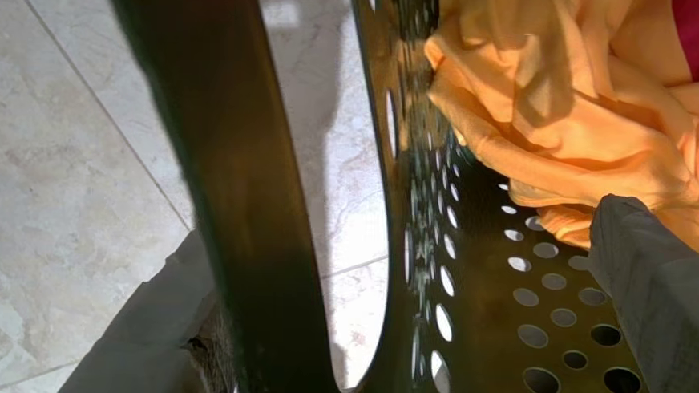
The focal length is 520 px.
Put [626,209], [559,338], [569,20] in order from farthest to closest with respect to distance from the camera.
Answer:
1. [569,20]
2. [559,338]
3. [626,209]

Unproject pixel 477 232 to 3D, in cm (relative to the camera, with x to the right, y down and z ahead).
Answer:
(6.4, 1.8, 25.9)

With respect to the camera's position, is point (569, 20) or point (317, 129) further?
point (317, 129)

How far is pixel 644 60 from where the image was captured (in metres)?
0.27

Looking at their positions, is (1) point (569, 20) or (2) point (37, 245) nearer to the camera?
(1) point (569, 20)

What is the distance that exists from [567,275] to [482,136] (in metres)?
0.10

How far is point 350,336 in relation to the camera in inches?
23.27

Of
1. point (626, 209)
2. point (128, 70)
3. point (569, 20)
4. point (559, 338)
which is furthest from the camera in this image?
point (128, 70)

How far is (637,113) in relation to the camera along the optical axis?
0.863ft

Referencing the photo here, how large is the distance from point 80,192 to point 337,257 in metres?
0.27

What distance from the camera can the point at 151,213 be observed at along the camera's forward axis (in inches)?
21.45

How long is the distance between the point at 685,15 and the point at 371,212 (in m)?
0.33

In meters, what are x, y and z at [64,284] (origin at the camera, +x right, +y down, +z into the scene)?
(-0.316, 0.098, 0.592)

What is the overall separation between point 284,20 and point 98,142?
8.51 inches

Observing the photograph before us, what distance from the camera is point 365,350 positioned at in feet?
1.94

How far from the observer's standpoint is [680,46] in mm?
257

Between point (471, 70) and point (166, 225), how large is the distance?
381mm

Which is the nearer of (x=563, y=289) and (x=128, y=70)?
(x=563, y=289)

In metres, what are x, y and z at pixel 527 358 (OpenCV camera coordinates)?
(0.068, 0.062, 0.193)

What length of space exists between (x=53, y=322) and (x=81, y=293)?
62mm

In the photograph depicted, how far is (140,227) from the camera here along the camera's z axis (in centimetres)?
55.3

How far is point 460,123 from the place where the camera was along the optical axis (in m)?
0.30

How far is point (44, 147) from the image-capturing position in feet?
1.70
